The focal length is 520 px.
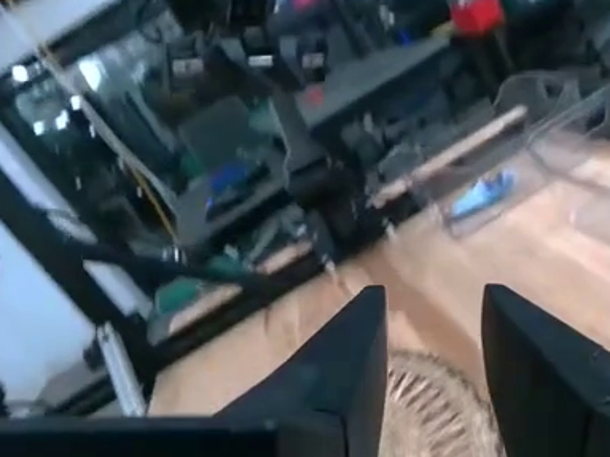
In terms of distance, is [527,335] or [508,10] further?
[508,10]

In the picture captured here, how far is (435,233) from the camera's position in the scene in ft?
2.324

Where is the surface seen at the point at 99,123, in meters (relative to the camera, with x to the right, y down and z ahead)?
(-1.326, -0.693, 3.588)

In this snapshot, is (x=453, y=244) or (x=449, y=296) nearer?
(x=449, y=296)

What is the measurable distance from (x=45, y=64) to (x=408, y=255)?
3352 millimetres

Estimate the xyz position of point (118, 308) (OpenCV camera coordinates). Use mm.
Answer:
(-265, 115, 796)

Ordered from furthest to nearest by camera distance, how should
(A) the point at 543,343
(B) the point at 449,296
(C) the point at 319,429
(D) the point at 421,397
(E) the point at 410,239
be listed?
1. (E) the point at 410,239
2. (B) the point at 449,296
3. (D) the point at 421,397
4. (A) the point at 543,343
5. (C) the point at 319,429

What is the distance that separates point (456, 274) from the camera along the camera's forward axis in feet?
1.951

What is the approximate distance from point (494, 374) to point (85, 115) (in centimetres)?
385.0

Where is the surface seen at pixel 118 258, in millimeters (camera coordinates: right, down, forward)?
(-257, 42, 768)

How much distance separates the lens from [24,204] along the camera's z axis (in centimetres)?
72.9

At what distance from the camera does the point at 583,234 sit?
517mm

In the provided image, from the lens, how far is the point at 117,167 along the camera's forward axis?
375.2cm

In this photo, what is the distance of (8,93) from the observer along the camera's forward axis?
3.535 metres

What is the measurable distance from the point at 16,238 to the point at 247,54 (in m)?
0.407

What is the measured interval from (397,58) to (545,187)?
0.822 meters

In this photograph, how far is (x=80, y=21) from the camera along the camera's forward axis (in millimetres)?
3266

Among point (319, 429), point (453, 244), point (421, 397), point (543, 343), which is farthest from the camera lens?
point (453, 244)

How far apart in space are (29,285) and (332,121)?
309.3cm

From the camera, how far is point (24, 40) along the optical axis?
332.0cm

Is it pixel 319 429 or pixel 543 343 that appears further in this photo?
pixel 543 343

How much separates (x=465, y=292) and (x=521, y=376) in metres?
0.503

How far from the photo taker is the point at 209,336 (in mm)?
831
